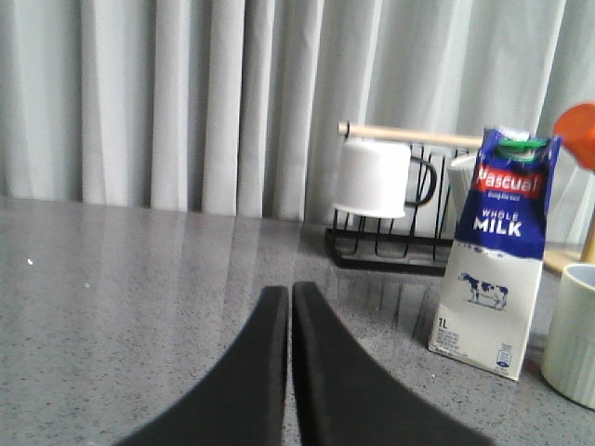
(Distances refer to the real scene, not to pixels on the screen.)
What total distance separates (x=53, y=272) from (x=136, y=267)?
0.269 ft

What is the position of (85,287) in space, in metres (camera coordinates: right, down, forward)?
(-0.212, 0.085, 0.459)

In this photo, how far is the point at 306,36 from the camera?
721 millimetres

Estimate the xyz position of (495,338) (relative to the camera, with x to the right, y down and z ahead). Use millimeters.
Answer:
(168, 116, 391)

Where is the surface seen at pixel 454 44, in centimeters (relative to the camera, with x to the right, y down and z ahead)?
(25.1, -25.5, 73.9)

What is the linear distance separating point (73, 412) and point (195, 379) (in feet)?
0.266

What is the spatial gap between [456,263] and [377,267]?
0.690 ft

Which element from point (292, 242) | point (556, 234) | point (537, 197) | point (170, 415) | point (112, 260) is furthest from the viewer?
point (556, 234)

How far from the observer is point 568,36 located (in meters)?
0.777

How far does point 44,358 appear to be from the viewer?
0.344 meters

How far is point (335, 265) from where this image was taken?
1.980ft

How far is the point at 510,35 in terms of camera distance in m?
0.762

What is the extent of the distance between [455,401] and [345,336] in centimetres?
31.4

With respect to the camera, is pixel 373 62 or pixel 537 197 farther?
pixel 373 62

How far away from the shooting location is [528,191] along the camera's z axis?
36.6 cm

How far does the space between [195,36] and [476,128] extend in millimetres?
492

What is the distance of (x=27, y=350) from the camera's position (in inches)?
13.80

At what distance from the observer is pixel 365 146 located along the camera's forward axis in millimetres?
556

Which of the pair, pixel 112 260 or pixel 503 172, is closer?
pixel 503 172

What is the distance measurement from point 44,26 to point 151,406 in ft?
2.023

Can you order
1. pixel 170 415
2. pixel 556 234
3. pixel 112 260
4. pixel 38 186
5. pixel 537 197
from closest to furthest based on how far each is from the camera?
pixel 170 415 < pixel 537 197 < pixel 112 260 < pixel 38 186 < pixel 556 234

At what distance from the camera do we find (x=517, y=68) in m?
0.775
